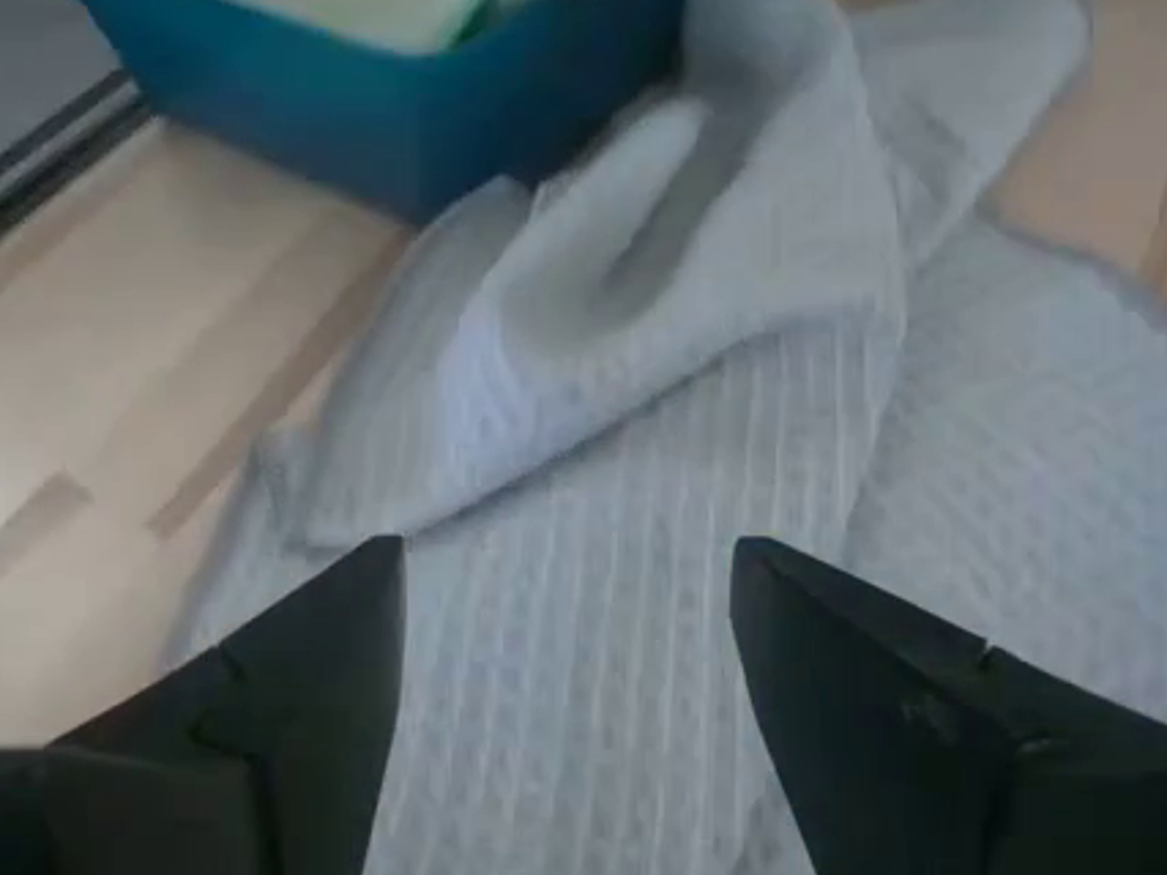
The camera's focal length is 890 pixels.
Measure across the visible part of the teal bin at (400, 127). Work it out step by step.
True size ~ 18.0 cm
Edge pixels: (115, 50), (629, 100)
Size in the image = sqrt((629 - 115)**2 + (100 - 50)**2) = 516 px
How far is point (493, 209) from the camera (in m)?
0.266
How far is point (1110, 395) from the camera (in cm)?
20.9
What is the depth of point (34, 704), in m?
0.197
